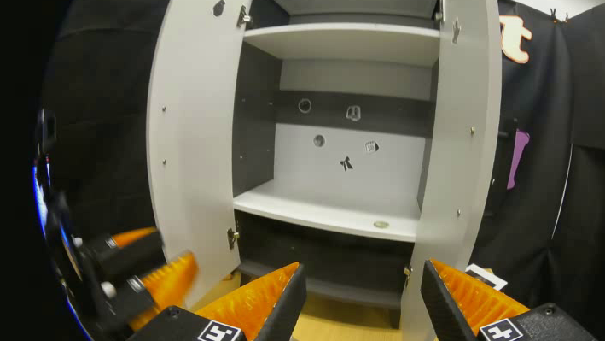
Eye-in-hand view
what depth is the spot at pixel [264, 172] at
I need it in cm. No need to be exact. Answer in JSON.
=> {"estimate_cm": 81}
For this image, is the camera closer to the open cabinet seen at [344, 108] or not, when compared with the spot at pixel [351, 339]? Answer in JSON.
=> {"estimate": false}
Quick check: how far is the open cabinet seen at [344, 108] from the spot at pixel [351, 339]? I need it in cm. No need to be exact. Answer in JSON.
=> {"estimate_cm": 74}
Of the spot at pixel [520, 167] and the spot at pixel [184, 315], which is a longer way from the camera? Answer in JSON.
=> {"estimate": "spot at pixel [520, 167]"}
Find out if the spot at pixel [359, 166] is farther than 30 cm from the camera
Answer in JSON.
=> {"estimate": true}
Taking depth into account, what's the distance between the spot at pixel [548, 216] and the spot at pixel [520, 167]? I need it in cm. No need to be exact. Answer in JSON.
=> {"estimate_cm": 34}
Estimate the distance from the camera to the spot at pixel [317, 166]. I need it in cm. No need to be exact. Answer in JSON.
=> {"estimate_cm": 82}
